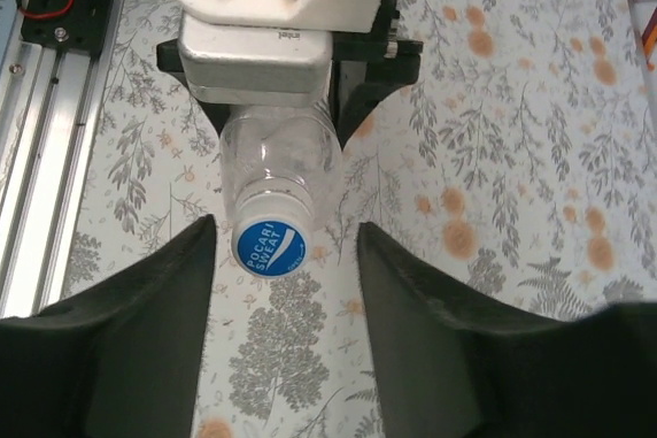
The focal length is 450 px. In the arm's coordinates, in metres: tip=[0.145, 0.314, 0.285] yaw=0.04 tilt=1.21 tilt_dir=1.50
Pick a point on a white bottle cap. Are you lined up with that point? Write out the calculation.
White bottle cap: at (272, 227)
Going straight down, the gripper lands at: (277, 237)
Offset right in the picture ≈ -0.002 m
Offset up in the picture ≈ 0.003 m
Picture right, in the arm's axes = (cos(yaw), sin(yaw)) = (cos(0.04), sin(0.04)) = (0.999, 0.040)
Picture up, in the arm's axes = (-sin(yaw), cos(yaw)) = (-0.040, 0.999)
Move = offset right * picture right + offset up * picture up = -0.002 * (0.999, 0.040) + 0.003 * (-0.040, 0.999) = (-0.002, 0.003) m
Goal = tip + move = (0.145, 0.314) + (-0.002, 0.003) = (0.143, 0.317) m
Length of the move = sqrt((-0.002)^2 + 0.003^2) = 0.004 m
Lined up (within 0.02 m)? 0.004 < 0.02, so yes
